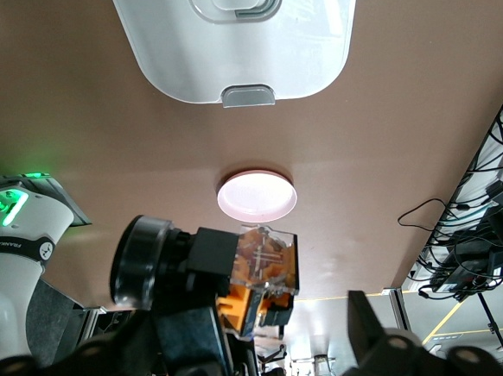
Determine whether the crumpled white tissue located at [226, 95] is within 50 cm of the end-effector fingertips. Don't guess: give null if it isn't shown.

null

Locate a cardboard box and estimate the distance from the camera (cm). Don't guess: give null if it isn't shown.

null

